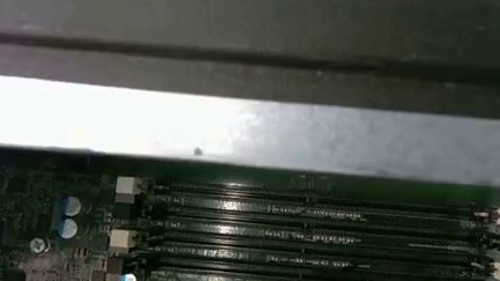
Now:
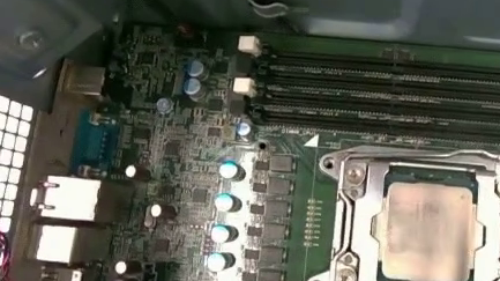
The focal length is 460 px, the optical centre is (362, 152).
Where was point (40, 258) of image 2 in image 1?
out of view
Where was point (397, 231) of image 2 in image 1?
out of view
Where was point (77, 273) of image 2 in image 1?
out of view
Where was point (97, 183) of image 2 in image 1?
out of view
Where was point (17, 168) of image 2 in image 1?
out of view
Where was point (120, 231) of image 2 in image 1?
out of view
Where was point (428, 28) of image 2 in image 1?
hidden
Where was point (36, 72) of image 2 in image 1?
out of view
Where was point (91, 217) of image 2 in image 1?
out of view
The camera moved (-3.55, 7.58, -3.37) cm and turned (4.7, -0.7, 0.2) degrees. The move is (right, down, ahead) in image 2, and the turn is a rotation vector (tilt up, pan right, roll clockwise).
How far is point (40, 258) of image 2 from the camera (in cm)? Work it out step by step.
Match in image 1: out of view, so can't triangulate
Estimated depth ≈ 17.9 cm
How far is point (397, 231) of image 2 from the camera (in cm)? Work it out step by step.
Match in image 1: out of view, so can't triangulate
Estimated depth ≈ 20.2 cm
